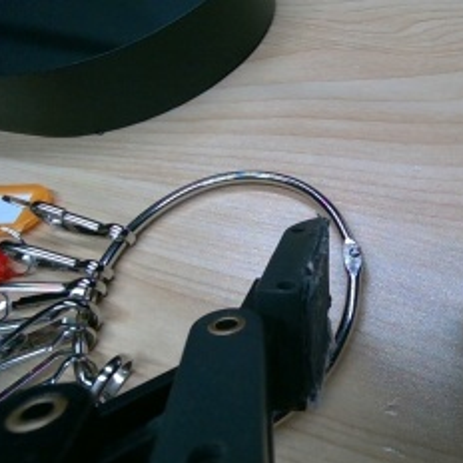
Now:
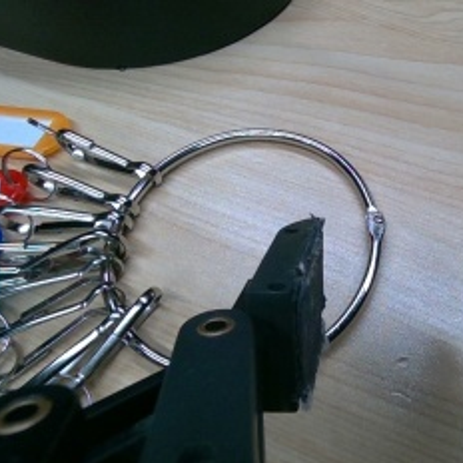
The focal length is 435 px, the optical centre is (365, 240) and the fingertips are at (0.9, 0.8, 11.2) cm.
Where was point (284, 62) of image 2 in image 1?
[256, 101]
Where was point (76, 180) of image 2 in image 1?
[48, 251]
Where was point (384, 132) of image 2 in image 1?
[360, 157]
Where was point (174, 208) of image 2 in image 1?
[148, 266]
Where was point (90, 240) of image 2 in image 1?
[61, 311]
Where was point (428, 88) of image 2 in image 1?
[405, 104]
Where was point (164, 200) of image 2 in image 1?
[138, 259]
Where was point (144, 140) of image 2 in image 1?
[120, 200]
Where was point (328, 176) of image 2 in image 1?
[303, 212]
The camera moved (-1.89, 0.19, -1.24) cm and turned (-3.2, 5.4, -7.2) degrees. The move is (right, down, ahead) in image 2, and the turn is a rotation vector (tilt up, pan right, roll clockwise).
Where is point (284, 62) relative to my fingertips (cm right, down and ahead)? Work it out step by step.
Same point in image 1: (256, 101)
Lens distortion: small
With the camera's turn undone = (256, 101) rotated by (3.2, -5.4, 7.2) degrees = (230, 54)
Disparity in x = 230 - 284 = -54 px
Pixels from centre = 230 - 365 = -135 px
Depth = (focal length * move right - pixels from centre * move ahead) / disparity = (435 * (-1.89) - (-135) * (-1.24)) / (-54) = (-822.15 - 167.4) / (-54) = -989.55 / (-54) = 18.3 cm
Right of the camera = (x - centre x) * depth / focal length = (284 - 365) * 18.3 / 435 = -3.4 cm
Down from the camera = (y - centre y) * depth / focal length = (62 - 240) * 18.3 / 435 = -7.5 cm
From the fingertips = (right, down, depth) - fingertips = (-3.4, -7.5, 18.3) - (0.9, 0.8, 11.2) = (-4.3, -8.3, 7.1) cm
Between the fingers? no
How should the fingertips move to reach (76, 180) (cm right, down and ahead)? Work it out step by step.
Same point in image 1: (48, 251)
Lens distortion: small
With the camera's turn undone = (48, 251) rotated by (3.2, -5.4, 7.2) degrees = (-18, 181)
Disparity in x = -18 - 76 = -94 px
Pixels from centre = -18 - 365 = -383 px
Depth = (focal length * move right - pixels from centre * move ahead) / disparity = (435 * (-1.89) - (-383) * (-1.24)) / (-94) = (-822.15 - 474.92) / (-94) = -1297.07 / (-94) = 13.8 cm
Right of the camera = (x - centre x) * depth / focal length = (76 - 365) * 13.8 / 435 = -9.2 cm
Down from the camera = (y - centre y) * depth / focal length = (180 - 240) * 13.8 / 435 = -1.9 cm
From the fingertips = (right, down, depth) - fingertips = (-9.2, -1.9, 13.8) - (0.9, 0.8, 11.2) = (-10.1, -2.7, 2.6) cm
Between the fingers? no
